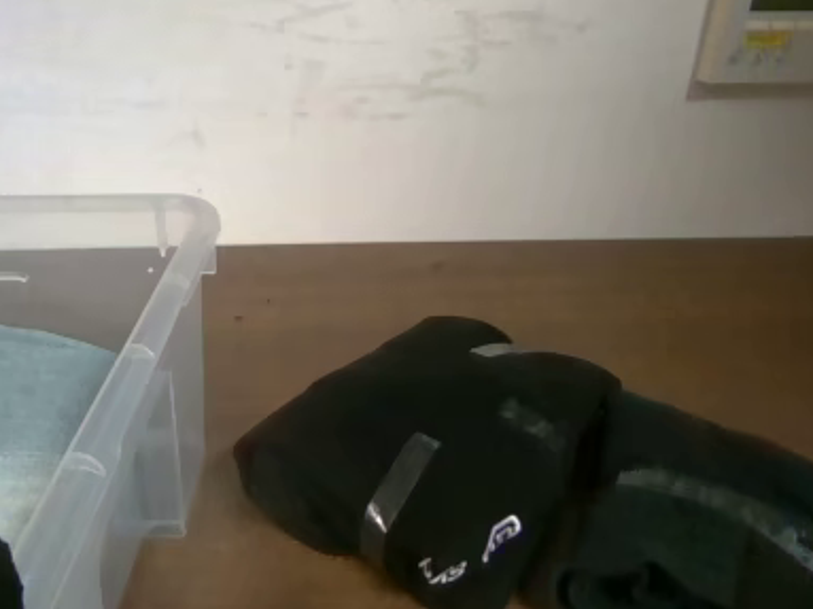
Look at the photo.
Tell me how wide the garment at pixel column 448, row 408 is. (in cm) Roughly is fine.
13
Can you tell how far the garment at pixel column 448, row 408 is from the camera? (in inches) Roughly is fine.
13
